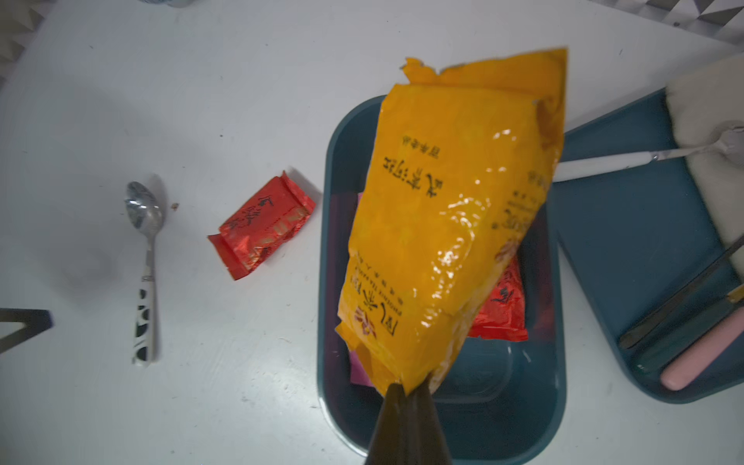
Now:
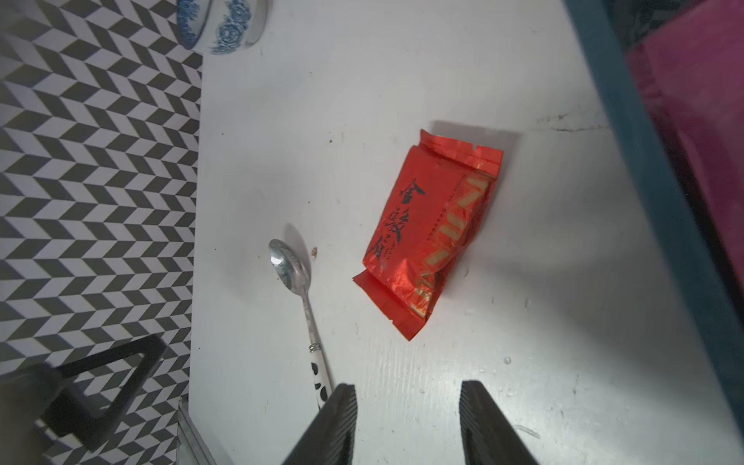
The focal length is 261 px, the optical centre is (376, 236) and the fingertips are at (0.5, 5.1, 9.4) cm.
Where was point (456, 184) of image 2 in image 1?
[289, 208]
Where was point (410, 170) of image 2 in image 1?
[269, 189]
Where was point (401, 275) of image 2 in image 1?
[243, 243]
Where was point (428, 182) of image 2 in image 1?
[276, 200]
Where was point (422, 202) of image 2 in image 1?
[269, 209]
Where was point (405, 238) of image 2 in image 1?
[253, 224]
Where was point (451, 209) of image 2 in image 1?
[283, 219]
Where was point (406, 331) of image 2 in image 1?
[234, 275]
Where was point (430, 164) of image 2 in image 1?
[281, 191]
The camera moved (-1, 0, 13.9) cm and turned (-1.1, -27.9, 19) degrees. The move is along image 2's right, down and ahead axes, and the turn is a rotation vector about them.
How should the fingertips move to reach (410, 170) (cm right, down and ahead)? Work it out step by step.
Same point in image 1: (269, 189)
Lens distortion: small
With the camera's turn undone = (269, 189) rotated by (1.1, 27.9, -19) degrees = (390, 202)
Disparity in y = 202 - 170 = 32 px
Pixels from centre = 202 - 236 = -34 px
Depth = (focal length · move down - pixels from centre · move ahead) / disparity = (261 · 0 - (-34) · 13.9) / 32 = (0 - (-472.6)) / 32 = 472.6 / 32 = 14.8 cm
Right of the camera ≈ 1.9 cm
Down from the camera ≈ -3.5 cm
From the fingertips = (right, down, depth) - fingertips = (1.9, -3.5, 14.8) - (0.5, 5.1, 9.4) = (1.4, -8.6, 5.4) cm
Between the fingers? no
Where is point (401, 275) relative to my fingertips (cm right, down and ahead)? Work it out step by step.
Same point in image 1: (243, 243)
Lens distortion: small, but non-square pixels can throw off triangulation
Depth ≈ 13.7 cm
Right of the camera = (x - centre x) · depth / focal length = (401 - 376) · 13.7 / 261 = 1.3 cm
Down from the camera = (y - centre y) · depth / focal length = (275 - 236) · 13.7 / 261 = 2.0 cm
From the fingertips = (right, down, depth) - fingertips = (1.3, 2.0, 13.7) - (0.5, 5.1, 9.4) = (0.8, -3.1, 4.3) cm
Between the fingers? no
